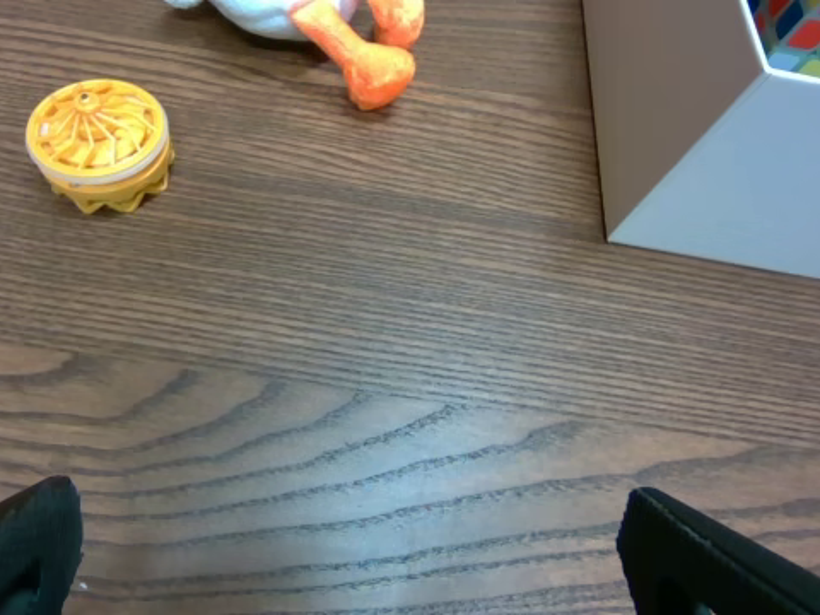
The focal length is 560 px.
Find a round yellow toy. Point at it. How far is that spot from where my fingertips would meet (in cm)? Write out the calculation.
Where the fingertips would meet: at (349, 505), depth ≈ 9.5 cm
Round yellow toy: at (99, 146), depth ≈ 20.2 cm
Ahead = object depth - fingertip depth = 20.2 - 9.5 = 10.7 cm
Right of the fingertips ≈ -9.2 cm
Down from the fingertips ≈ -9.3 cm
Distance = √(ahead² + right² + down²) = √(10.7² + (-9.2)² + (-9.3)²) = 16.9 cm
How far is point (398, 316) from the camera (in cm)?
21.4
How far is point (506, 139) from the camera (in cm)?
26.3
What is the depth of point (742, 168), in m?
0.196
